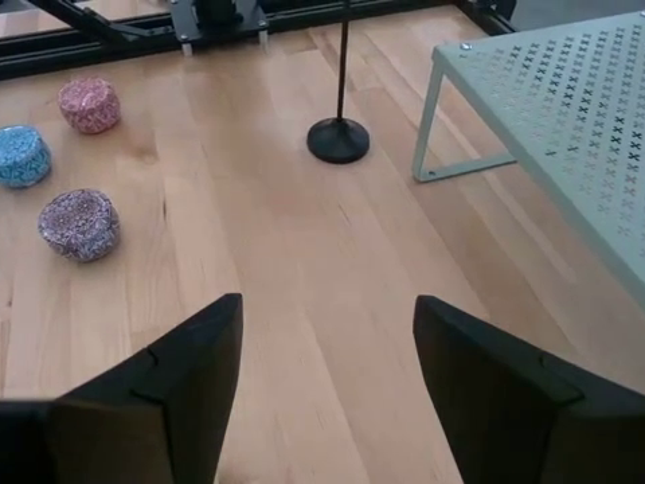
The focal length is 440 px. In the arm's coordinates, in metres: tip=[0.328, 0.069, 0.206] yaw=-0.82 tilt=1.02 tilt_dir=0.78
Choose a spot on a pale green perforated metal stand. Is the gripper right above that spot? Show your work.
Pale green perforated metal stand: at (594, 93)
Going straight down, the gripper lands at: (323, 475)
Gap right in the picture ≈ 0.201 m
Gap up in the picture ≈ 0.220 m
Picture right, in the arm's axes = (cos(yaw), sin(yaw)) = (cos(-0.82), sin(-0.82)) = (0.682, -0.731)
Picture up, in the arm's axes = (-sin(yaw), cos(yaw)) = (0.731, 0.682)
Move = gap right · picture right + gap up · picture up = 0.201 · (0.682, -0.731) + 0.220 · (0.731, 0.682) = (0.298, 0.003) m
Goal = tip + move = (0.328, 0.069) + (0.298, 0.003) = (0.626, 0.072) m
Distance to move = √(0.298² + 0.003²) = 0.298 m
Lined up (within 0.02 m)? 0.298 ≥ 0.02, so no
